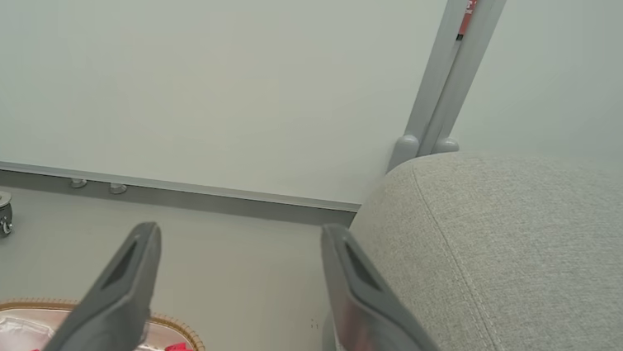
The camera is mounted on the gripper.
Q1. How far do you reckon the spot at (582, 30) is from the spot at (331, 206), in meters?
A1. The distance is about 0.47 m.

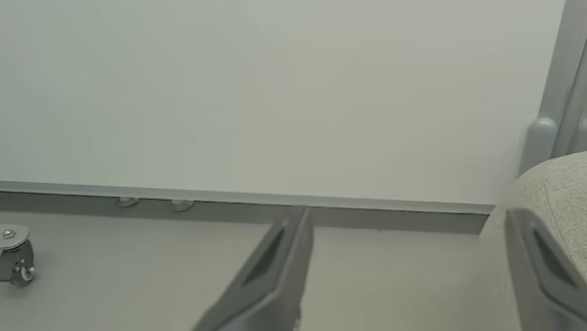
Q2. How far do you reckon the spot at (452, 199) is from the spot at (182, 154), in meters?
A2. The distance is about 0.42 m.

